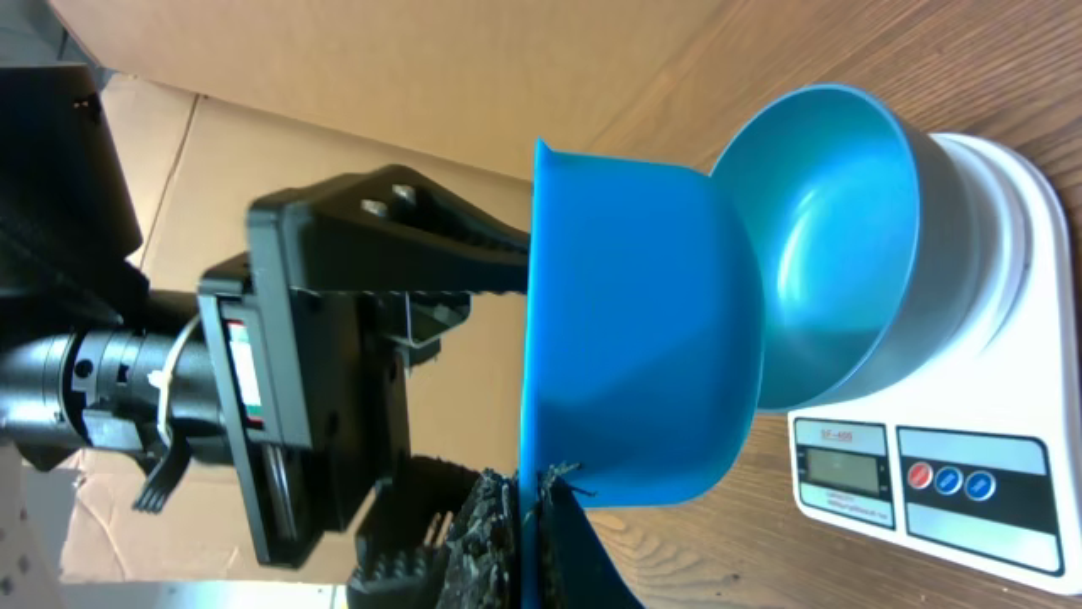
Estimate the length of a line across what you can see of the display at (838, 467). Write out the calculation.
Real size ≈ 4.4 cm
Edges: (807, 461), (878, 476)
Size in the image = √((878 − 807)² + (476 − 461)²) = 73 px
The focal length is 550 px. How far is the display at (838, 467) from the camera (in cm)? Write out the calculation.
Depth = focal length × real size / size in the image = 550 × 4.4 / 73 = 33.2 cm
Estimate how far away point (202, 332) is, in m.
0.161
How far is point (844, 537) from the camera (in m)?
0.328
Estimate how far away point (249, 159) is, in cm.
78.4
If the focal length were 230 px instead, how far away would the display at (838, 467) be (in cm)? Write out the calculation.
Depth = focal length × real size / size in the image = 230 × 4.4 / 73 = 13.9 cm
